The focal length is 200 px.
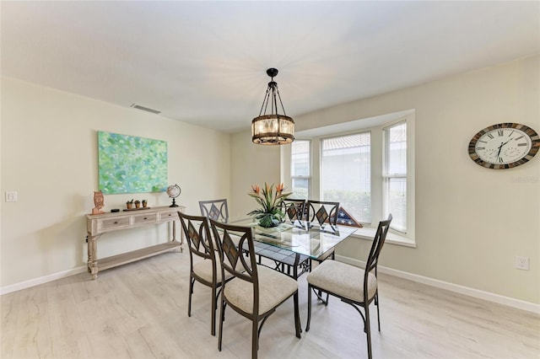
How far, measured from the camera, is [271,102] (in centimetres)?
298

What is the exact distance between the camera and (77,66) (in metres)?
2.03

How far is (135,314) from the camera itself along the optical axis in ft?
6.33

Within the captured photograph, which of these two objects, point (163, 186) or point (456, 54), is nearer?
point (456, 54)

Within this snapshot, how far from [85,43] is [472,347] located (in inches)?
156

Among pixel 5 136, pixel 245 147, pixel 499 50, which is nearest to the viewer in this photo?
pixel 499 50

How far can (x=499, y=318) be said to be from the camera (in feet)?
6.00

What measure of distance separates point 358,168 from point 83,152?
4189mm

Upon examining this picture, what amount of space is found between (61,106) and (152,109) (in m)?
1.05

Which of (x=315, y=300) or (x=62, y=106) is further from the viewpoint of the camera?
(x=62, y=106)

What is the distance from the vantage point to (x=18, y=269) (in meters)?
2.35

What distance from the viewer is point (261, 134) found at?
192 centimetres

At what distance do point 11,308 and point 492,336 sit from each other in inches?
174

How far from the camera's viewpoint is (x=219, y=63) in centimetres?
198

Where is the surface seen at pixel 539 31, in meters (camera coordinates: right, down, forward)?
(2.14, -1.18, 1.58)

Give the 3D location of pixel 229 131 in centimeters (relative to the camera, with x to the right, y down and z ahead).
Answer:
(-95, -112, 462)

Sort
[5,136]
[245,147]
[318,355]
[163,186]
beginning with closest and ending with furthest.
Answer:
[318,355] < [5,136] < [163,186] < [245,147]

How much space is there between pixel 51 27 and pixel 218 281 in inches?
94.3

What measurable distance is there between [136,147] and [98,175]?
2.17ft

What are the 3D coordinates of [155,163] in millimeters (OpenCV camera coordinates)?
(-2008, -289, 3502)

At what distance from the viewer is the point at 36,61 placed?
1.96 meters

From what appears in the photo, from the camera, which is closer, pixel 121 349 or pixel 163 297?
pixel 121 349

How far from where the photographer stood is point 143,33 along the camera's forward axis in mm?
1568
